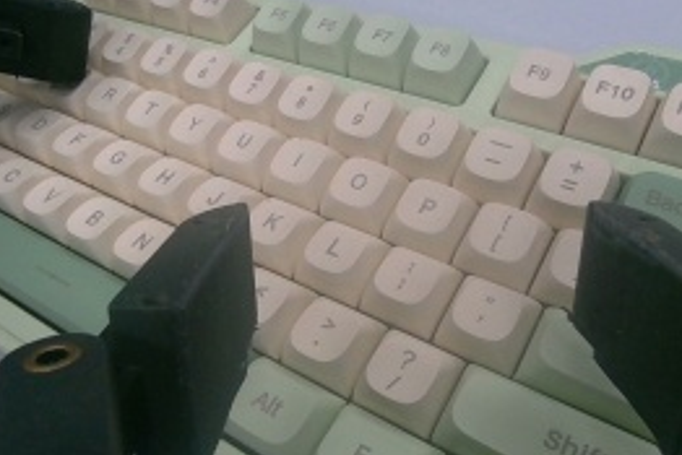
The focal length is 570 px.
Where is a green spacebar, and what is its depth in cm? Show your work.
Location: (66, 289)
Endpoints: (3, 289), (34, 232)
Apparent size = √((34 - 3)² + (289 - 232)²) = 65 px
Real size ≈ 1.7 cm
Distance from the camera = focal length × real size / apparent size = 570 × 1.7 / 65 = 14.9 cm
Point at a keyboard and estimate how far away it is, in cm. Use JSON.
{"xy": [417, 146], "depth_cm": 14.1}
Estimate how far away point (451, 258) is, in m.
0.130
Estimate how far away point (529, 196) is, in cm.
13.3
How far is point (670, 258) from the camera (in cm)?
7.5
